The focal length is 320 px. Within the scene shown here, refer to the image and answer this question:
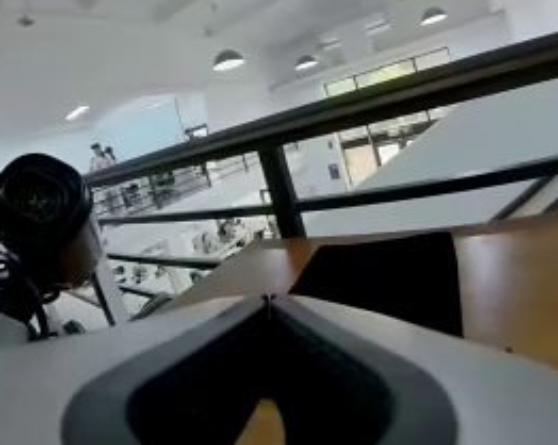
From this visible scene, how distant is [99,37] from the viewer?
12.605ft

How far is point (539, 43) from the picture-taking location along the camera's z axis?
446mm

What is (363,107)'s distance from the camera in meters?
0.660

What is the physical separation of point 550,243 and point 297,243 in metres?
0.511

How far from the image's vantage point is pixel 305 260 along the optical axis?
68.1 cm

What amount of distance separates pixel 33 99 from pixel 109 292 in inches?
157.29

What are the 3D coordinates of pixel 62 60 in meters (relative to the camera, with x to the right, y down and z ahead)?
(-3.094, -2.137, 3.637)

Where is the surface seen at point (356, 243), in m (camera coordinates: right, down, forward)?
(0.164, 0.048, 0.693)

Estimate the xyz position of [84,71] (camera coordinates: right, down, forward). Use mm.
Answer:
(-2893, -2090, 3926)

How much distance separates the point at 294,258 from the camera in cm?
70.3

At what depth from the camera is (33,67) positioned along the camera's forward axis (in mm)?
3390

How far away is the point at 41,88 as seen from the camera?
3.628 m

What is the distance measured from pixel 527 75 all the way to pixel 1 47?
512.0cm

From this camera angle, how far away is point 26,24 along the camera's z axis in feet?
9.650

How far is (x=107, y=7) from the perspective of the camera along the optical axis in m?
3.730
